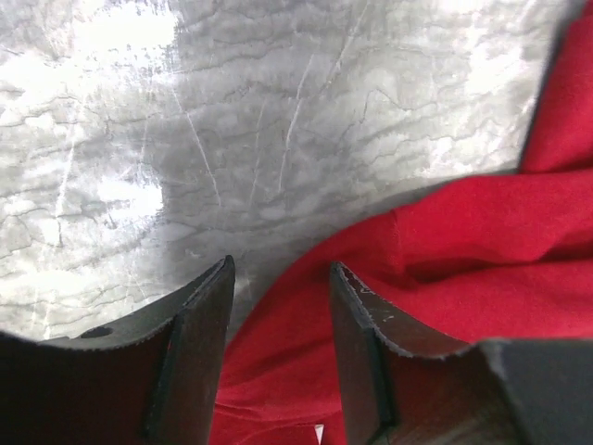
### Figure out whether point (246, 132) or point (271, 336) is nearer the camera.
Point (246, 132).

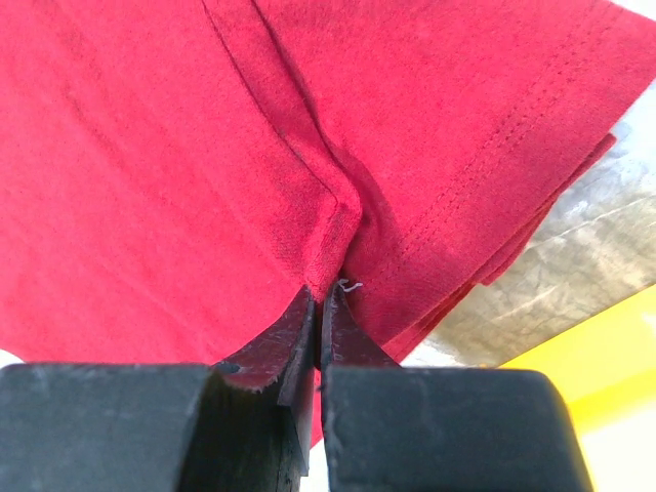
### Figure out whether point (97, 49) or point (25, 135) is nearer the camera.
Point (97, 49).

